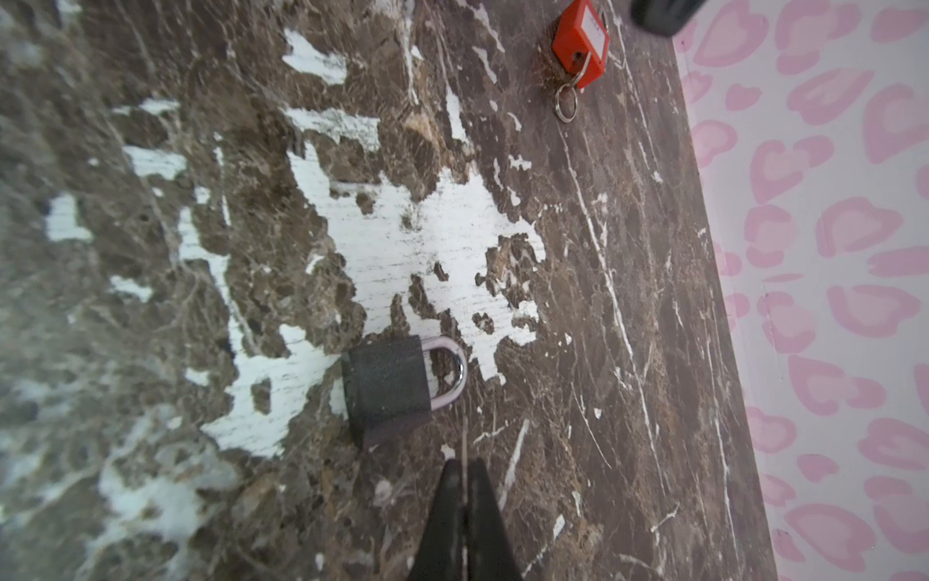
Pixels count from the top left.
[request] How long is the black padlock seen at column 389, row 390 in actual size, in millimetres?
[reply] 50 mm
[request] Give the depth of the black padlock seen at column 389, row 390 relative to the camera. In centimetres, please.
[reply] 11.3 cm
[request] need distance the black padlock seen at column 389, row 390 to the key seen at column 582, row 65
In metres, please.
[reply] 0.248 m
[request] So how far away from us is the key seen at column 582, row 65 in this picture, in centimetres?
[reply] 23.4 cm
